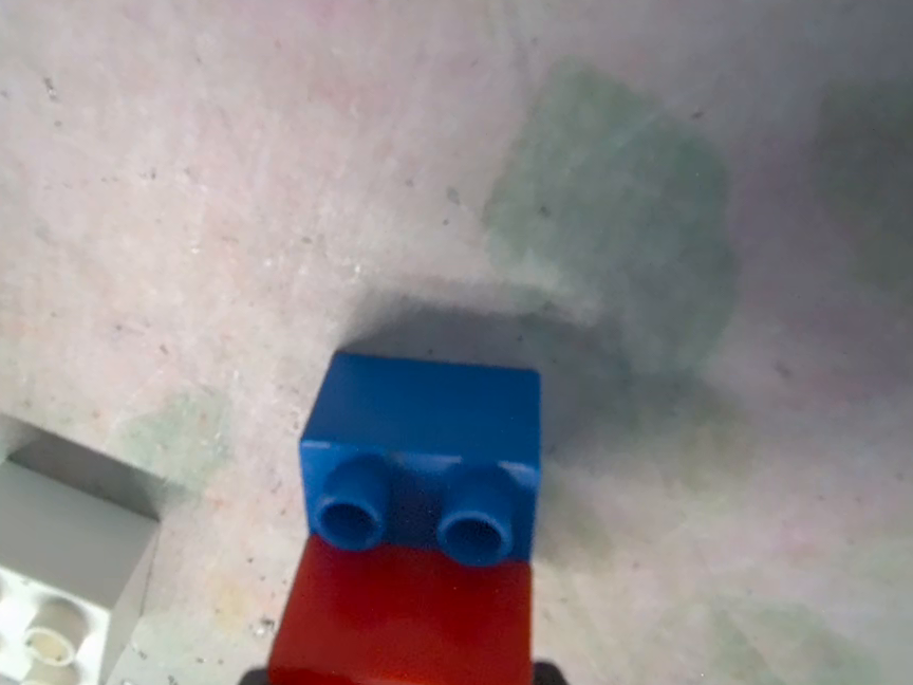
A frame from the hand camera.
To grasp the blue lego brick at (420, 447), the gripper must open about 3.1 cm.
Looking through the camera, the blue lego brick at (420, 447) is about 9.1 cm away.
